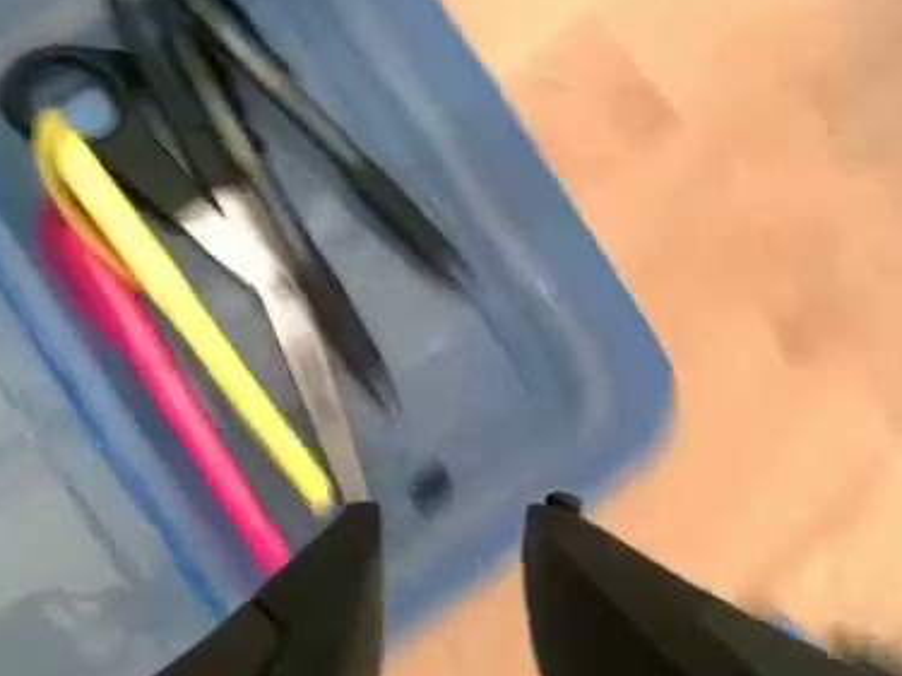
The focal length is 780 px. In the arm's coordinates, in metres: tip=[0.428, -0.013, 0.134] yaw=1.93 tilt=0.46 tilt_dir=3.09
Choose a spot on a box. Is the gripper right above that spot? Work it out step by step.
Box: at (559, 309)
Spot straight below the gripper: (321, 480)
Offset right in the picture ≈ 0.078 m
Offset up in the picture ≈ 0.055 m
Picture right, in the arm's axes = (cos(yaw), sin(yaw)) = (cos(1.93), sin(1.93)) = (-0.352, 0.936)
Picture up, in the arm's axes = (-sin(yaw), cos(yaw)) = (-0.936, -0.352)
Move = offset right · picture right + offset up · picture up = 0.078 · (-0.352, 0.936) + 0.055 · (-0.936, -0.352) = (-0.079, 0.054) m
New position = tip + move = (0.428, -0.013) + (-0.079, 0.054) = (0.349, 0.041) m
Length of the move = √((-0.079)² + 0.054²) = 0.096 m
Lined up (within 0.02 m)? 0.096 ≥ 0.02, so no
